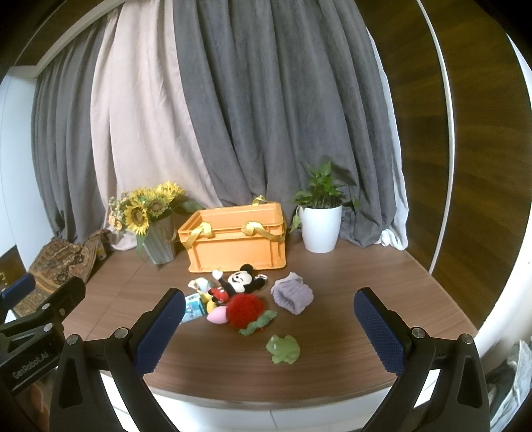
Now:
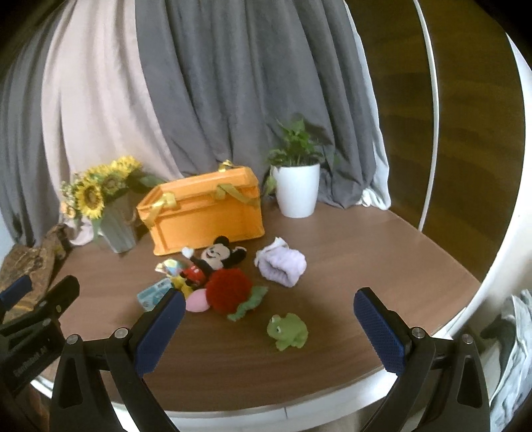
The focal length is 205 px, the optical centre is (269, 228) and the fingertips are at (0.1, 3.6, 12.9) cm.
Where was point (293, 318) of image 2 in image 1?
[290, 340]
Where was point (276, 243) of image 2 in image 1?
[290, 277]
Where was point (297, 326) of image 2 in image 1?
[291, 346]
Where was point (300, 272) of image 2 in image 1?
[306, 304]
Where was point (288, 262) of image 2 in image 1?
[296, 294]
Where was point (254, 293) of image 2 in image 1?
[262, 316]
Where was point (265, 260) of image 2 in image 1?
[278, 290]
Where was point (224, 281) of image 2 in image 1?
[241, 303]
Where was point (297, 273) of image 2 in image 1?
[303, 304]
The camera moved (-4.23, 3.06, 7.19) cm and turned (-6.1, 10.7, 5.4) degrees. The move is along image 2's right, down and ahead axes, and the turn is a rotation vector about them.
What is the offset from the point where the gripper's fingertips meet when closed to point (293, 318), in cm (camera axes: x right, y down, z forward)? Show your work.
Same point in image 1: (290, 340)
Lens distortion: too large to triangulate
Estimated depth ≈ 27.3 cm
Right of the camera ≈ 3.4 cm
Down from the camera ≈ 12.9 cm
From the fingertips = (right, down, depth) - fingertips = (3.4, 12.9, 27.3) - (0.1, 3.6, 12.9) = (3.3, 9.3, 14.4) cm
Between the fingers? no
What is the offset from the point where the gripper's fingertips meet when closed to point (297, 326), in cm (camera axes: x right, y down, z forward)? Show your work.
Same point in image 1: (291, 346)
Lens distortion: too large to triangulate
Estimated depth ≈ 25.9 cm
Right of the camera ≈ 3.8 cm
Down from the camera ≈ 13.5 cm
From the fingertips = (right, down, depth) - fingertips = (3.8, 13.5, 25.9) - (0.1, 3.6, 12.9) = (3.7, 9.9, 13.0) cm
Between the fingers? no
